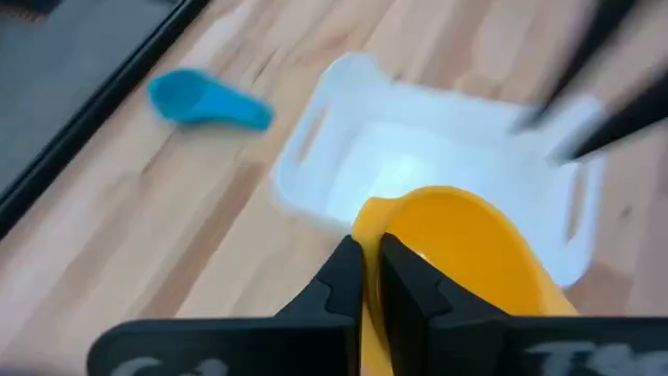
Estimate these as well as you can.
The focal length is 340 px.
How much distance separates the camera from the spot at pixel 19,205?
Around 367 mm
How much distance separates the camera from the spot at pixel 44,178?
Around 380 mm
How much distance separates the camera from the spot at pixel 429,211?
Around 134 mm
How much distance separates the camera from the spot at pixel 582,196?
Around 232 mm
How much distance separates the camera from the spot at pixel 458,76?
Around 387 mm
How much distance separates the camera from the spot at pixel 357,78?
Around 295 mm
